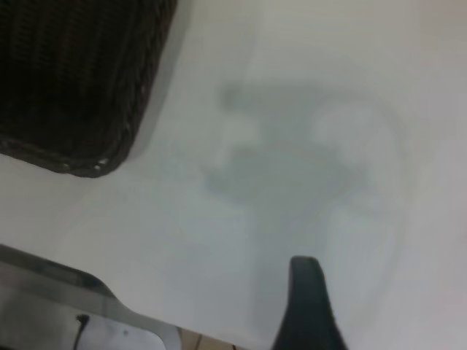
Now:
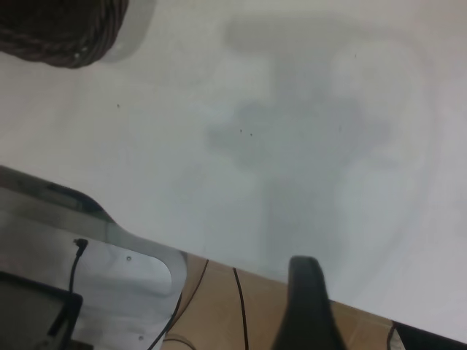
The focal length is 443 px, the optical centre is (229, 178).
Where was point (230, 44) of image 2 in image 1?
[220, 148]
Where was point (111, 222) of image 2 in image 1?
[110, 298]
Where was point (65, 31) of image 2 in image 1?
[88, 149]
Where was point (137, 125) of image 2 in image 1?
[141, 215]
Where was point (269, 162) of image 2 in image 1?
[256, 245]
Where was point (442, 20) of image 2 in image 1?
[395, 127]
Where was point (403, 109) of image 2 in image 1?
[369, 198]
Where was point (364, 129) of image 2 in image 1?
[336, 216]
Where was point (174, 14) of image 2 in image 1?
[174, 124]
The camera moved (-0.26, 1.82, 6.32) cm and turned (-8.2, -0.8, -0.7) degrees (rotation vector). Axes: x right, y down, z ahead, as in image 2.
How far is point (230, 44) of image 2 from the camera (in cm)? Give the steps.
Match in image 1: (220, 148)
Lens distortion: small
Corrected for the turn = (220, 148) rotated by (8.2, 0.8, 0.7) degrees = (227, 83)
Disparity in y = 83 − 44 = 39 px
Pixels from centre = 83 − 178 = -95 px
Depth = (focal length × move down − pixels from centre × move ahead) / disparity = (443 × 1.82 − (-95) × 6.32) / 39 = (806.26 − (-600.4)) / 39 = 1406.66 / 39 = 36.1 cm
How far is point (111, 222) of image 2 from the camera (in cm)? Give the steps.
Match in image 1: (110, 298)
Lens distortion: small
Corrected for the turn = (110, 298) rotated by (8.2, 0.8, 0.7) degrees = (119, 230)
Disparity in x = 119 − 111 = 8 px, too small to triangulate
Depth ≈ 76.0 cm
